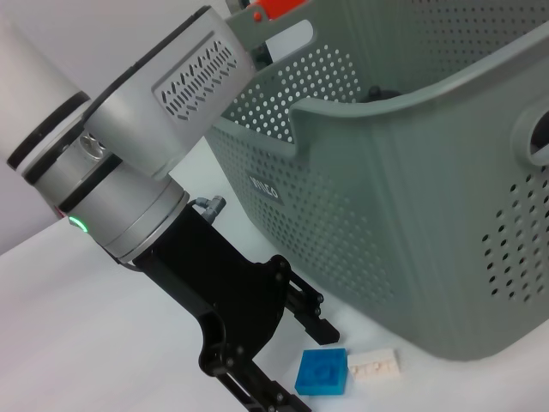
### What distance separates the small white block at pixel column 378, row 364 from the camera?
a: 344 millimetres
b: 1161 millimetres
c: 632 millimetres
a

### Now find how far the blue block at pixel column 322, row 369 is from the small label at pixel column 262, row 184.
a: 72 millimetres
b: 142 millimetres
b

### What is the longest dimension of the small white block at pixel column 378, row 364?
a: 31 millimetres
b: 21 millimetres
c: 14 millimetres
a

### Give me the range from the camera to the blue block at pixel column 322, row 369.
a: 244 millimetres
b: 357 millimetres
b

